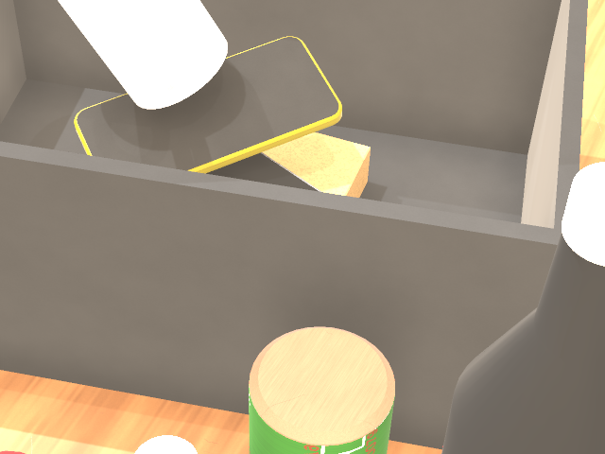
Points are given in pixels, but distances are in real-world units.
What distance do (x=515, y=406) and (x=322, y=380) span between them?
0.136m

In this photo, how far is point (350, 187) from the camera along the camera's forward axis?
2.484ft

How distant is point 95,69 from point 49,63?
34 millimetres

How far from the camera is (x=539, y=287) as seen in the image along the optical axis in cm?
55.9

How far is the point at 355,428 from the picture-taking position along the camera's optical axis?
525 mm

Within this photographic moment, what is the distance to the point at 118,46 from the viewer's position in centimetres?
68.6

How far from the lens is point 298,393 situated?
0.536 m

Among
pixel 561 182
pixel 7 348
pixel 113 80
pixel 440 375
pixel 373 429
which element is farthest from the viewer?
pixel 113 80

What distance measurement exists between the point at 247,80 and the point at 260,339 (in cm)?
19.3

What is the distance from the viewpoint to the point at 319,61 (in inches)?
31.86

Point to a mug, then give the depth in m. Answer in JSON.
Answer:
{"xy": [165, 35], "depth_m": 0.686}

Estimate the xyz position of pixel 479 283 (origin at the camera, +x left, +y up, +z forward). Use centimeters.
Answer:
(-8.3, -2.6, 56.5)

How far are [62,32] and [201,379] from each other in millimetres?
299

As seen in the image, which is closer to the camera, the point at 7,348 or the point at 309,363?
the point at 309,363

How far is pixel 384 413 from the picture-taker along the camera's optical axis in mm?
534

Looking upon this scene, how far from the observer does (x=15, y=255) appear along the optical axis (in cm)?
61.7

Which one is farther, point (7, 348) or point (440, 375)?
point (7, 348)

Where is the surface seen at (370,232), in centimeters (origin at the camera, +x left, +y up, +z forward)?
(-3.1, -0.2, 55.6)
